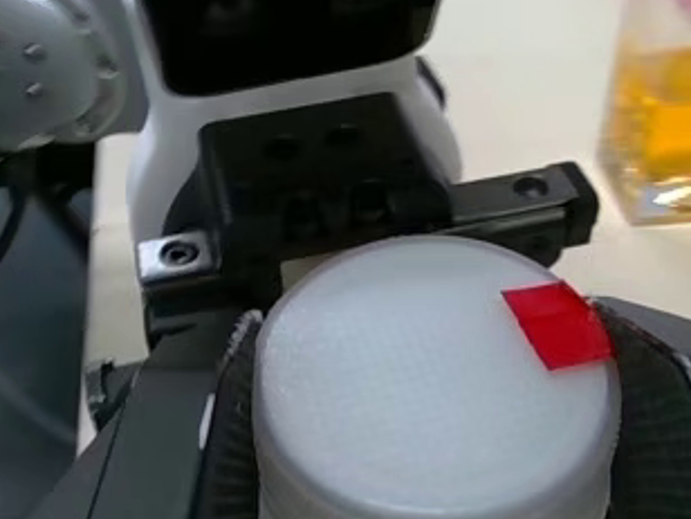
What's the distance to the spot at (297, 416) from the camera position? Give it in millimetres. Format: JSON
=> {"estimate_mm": 87}
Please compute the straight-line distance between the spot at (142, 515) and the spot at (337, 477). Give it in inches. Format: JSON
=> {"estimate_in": 1.0}
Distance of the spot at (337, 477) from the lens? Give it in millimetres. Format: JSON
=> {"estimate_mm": 82}
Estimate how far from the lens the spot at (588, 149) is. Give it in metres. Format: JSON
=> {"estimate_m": 0.450}
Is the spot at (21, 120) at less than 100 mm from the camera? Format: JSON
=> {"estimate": false}
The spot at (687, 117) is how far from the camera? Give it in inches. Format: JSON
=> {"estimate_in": 14.9}
